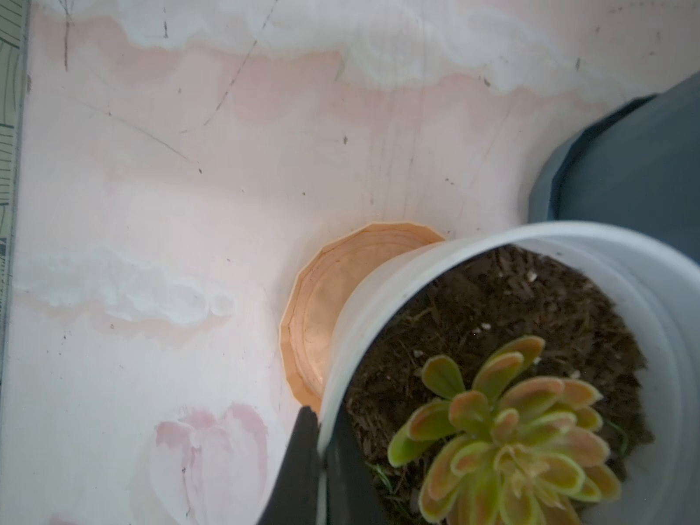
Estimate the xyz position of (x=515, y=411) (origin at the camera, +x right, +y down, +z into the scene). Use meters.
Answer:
(0.047, 0.040, 0.091)

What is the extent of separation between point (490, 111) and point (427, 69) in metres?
0.047

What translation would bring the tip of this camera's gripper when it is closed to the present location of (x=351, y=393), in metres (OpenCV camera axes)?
(0.009, -0.006, 0.006)

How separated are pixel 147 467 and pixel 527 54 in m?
0.361

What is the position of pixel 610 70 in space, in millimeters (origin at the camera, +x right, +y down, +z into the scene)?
(161, -112, 198)

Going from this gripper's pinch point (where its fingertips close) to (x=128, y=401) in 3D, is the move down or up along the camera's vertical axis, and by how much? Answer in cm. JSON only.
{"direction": "down", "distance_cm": 4.2}

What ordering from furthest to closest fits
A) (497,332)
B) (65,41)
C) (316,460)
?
(65,41) > (497,332) > (316,460)

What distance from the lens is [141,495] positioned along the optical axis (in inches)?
7.81

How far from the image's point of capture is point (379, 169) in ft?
0.628

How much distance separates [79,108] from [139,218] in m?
0.074

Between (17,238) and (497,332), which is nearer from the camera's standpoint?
(497,332)

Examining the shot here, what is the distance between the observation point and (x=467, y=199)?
0.198m

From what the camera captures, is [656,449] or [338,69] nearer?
[656,449]

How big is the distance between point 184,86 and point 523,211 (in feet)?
0.752

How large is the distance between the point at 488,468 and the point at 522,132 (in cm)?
18.4

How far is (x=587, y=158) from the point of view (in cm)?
17.5

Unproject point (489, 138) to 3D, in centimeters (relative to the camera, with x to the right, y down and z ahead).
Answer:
(8.8, -7.4, 19.6)

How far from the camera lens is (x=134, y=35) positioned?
169 mm

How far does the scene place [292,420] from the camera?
203 millimetres

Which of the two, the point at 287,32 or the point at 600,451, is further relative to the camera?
the point at 287,32

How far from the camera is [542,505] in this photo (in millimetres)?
90

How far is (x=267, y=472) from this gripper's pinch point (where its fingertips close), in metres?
0.149

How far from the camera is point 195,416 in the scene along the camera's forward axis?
196 mm

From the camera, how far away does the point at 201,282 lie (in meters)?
0.188

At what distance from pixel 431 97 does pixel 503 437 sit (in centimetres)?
17.6

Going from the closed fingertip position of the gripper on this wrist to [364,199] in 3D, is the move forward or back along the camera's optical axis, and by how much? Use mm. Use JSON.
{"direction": "forward", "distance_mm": 96}

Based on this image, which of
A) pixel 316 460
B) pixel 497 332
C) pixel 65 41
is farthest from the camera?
pixel 65 41
